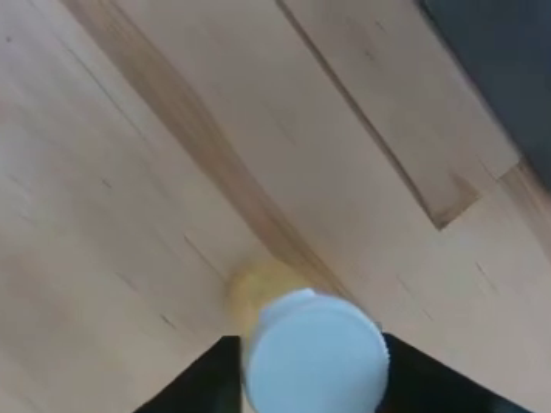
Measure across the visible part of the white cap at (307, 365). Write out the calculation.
Physical span: about 2.5 cm
Edges: (247, 345), (384, 391)
Apparent span = sqrt((384 - 247)^2 + (391 - 345)^2) = 145 px
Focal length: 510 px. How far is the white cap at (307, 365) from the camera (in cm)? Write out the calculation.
Distance from the camera = focal length * physical span / apparent span = 510 * 2.5 / 145 = 8.8 cm
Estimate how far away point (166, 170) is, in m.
0.137
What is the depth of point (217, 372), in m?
0.086
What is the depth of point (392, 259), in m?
0.153
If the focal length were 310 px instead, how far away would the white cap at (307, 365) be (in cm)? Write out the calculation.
Distance from the camera = focal length * physical span / apparent span = 310 * 2.5 / 145 = 5.3 cm
